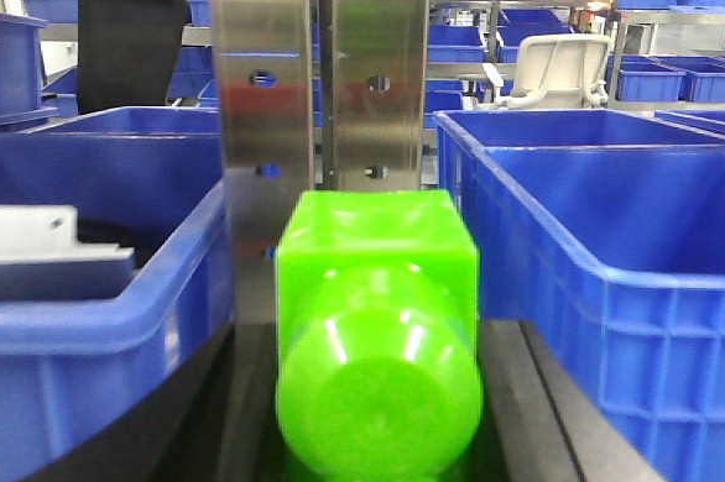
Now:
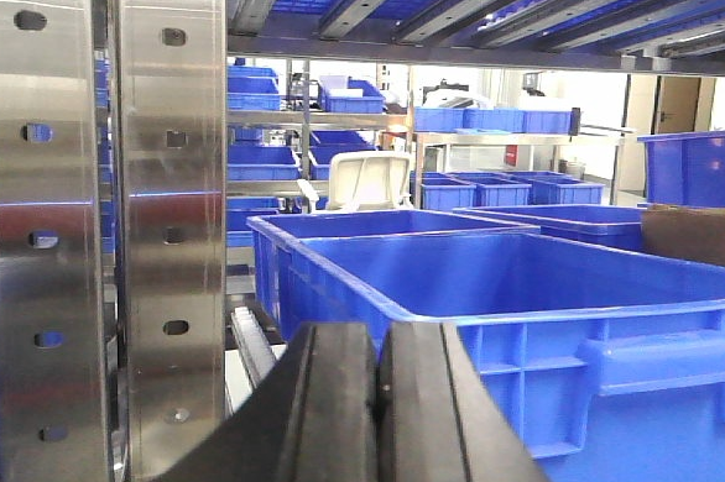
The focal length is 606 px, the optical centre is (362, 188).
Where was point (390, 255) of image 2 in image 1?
[578, 169]
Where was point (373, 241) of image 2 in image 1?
[560, 153]
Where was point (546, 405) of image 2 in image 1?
out of view
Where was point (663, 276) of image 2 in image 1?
out of view
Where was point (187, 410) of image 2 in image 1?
hidden
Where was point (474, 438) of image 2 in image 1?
on the gripper
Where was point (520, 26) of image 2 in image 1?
out of view
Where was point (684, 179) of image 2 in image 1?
out of view
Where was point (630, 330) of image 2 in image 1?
out of view
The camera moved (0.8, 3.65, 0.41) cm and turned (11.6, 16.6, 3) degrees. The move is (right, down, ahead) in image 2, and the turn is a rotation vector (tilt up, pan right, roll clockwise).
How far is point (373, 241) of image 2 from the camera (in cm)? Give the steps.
Same point in image 1: (560, 153)
Lens distortion: small
With the camera's turn undone = (560, 153) rotated by (-11.6, -16.6, -3) degrees = (379, 270)
Disparity in y = 270 - 241 = 29 px
Pixels from centre = 270 - 188 = 82 px
Depth = (focal length · move down - pixels from centre · move ahead) / disparity = (606 · 3.65 - 82 · 0.41) / 29 = (2211.9 - 33.62) / 29 = 2178.28 / 29 = 75.1 cm
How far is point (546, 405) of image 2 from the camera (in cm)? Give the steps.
Same point in image 1: out of view, so can't triangulate
Depth ≈ 34.2 cm
